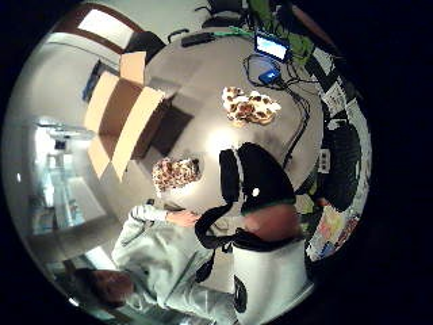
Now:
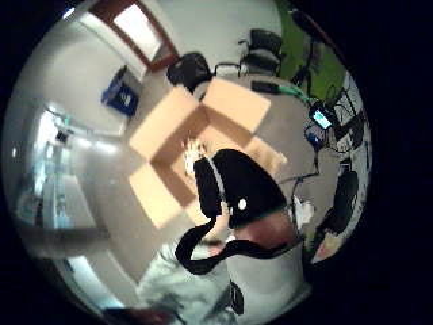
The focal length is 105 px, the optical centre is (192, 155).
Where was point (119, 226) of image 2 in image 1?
[126, 208]
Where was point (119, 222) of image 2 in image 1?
[126, 204]
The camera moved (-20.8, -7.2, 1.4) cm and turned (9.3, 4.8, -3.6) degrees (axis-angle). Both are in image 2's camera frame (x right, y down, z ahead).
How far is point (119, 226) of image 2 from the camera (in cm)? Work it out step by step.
Match in image 1: (126, 208)
Lens distortion: too large to triangulate
Depth ≈ 143.7 cm
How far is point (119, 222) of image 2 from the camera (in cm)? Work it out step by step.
Match in image 1: (126, 204)
Lens distortion: too large to triangulate
Depth ≈ 145.8 cm
